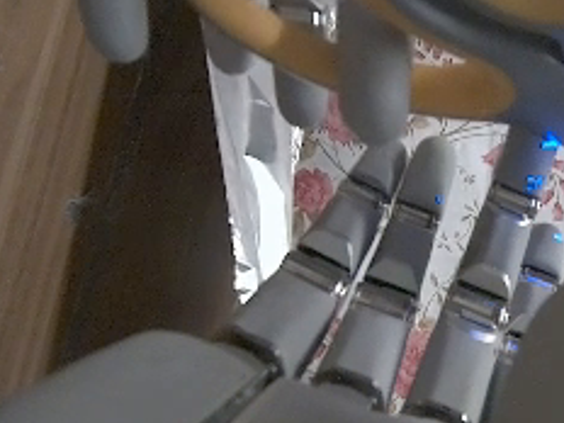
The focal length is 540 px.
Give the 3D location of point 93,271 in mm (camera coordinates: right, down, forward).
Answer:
(-99, 34, 367)

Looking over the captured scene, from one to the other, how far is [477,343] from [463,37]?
64 millimetres

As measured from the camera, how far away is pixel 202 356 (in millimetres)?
87

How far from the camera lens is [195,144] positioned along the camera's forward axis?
1.498ft

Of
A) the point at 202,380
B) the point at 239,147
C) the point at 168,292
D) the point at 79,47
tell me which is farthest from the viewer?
the point at 168,292

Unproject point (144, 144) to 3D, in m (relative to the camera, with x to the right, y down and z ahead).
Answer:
(-0.075, -0.035, 0.392)

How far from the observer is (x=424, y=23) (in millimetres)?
87

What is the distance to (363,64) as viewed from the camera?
0.109 metres

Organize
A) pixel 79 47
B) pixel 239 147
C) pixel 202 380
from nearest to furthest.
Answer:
pixel 202 380, pixel 79 47, pixel 239 147

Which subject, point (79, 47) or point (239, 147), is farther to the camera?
point (239, 147)

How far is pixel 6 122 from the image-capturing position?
0.287 metres

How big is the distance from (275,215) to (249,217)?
83 millimetres

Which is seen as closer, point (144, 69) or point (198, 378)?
point (198, 378)

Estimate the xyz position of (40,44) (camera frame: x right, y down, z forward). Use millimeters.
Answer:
(-94, -63, 298)

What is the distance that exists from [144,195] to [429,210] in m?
0.284

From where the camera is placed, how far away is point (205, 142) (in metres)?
0.470

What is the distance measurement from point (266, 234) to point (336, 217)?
9.57 inches

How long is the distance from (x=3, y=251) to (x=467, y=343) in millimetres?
238

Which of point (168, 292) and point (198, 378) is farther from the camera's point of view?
point (168, 292)

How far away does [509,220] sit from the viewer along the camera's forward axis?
0.430ft

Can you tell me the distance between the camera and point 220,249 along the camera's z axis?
0.544 m

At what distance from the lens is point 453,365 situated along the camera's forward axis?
0.378 feet

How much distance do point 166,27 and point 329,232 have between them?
0.287 meters
